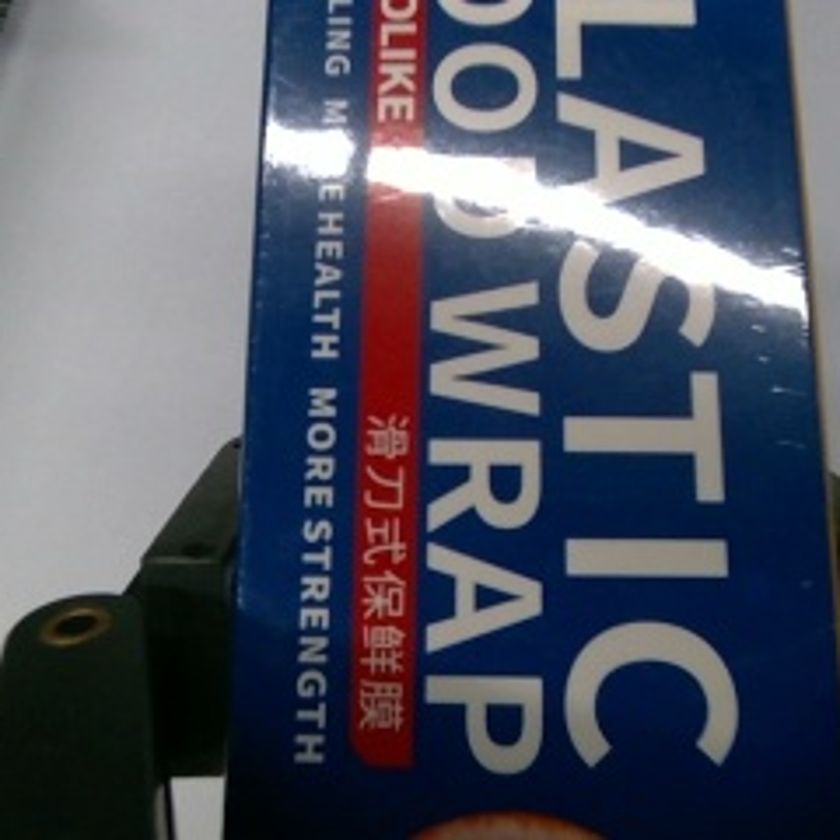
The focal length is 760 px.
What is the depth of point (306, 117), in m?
0.075
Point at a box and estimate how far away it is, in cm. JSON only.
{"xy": [537, 635], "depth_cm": 6.6}
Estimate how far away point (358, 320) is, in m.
0.071
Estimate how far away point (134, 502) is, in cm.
23.9
